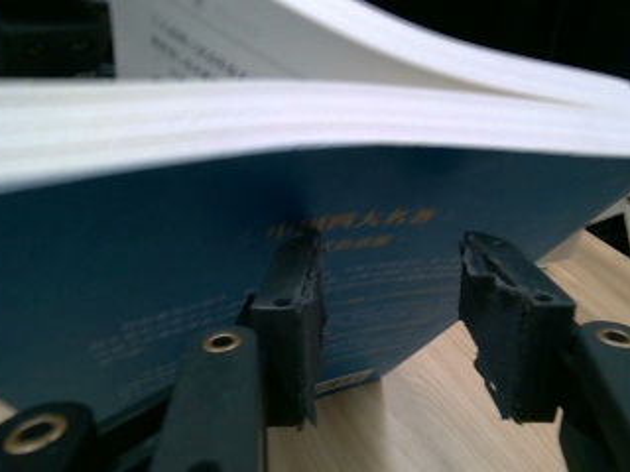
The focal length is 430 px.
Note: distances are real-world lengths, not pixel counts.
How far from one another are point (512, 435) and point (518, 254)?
23.7 cm

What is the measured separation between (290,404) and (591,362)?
4.9 centimetres

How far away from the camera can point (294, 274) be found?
82mm

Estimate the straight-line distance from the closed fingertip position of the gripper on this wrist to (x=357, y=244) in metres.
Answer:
0.027

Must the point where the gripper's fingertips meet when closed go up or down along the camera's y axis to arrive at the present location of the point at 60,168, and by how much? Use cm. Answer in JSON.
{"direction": "up", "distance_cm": 1.9}

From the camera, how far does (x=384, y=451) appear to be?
258 millimetres

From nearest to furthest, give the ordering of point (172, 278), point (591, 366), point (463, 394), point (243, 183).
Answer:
point (591, 366), point (243, 183), point (172, 278), point (463, 394)

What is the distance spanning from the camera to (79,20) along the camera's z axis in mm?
209

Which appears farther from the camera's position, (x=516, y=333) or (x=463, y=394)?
(x=463, y=394)

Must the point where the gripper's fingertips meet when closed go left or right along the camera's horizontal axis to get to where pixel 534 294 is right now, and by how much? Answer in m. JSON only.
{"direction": "right", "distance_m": 0.018}

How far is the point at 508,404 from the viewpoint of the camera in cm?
7.5

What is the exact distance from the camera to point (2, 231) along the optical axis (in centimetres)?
8.6

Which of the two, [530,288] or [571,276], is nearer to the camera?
[530,288]

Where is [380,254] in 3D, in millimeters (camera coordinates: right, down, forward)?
(23, 6, 147)

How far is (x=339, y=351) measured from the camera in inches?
8.76

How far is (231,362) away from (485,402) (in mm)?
277

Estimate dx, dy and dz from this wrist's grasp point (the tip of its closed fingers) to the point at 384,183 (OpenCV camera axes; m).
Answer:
(-0.001, -0.021, 0.004)

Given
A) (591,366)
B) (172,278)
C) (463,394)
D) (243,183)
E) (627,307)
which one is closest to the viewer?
(591,366)

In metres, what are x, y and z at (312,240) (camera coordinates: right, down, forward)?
(0.000, 0.001, 0.103)

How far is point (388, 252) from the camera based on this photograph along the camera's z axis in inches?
5.84

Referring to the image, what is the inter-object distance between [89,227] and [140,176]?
0.017 m

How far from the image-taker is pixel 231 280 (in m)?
0.130

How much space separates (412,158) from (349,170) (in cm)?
1.7

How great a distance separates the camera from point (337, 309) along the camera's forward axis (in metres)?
0.177

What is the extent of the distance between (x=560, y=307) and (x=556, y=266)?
1.364 feet

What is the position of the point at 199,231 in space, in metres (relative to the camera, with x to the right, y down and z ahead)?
(-0.027, -0.001, 0.106)

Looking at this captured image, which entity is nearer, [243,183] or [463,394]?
[243,183]
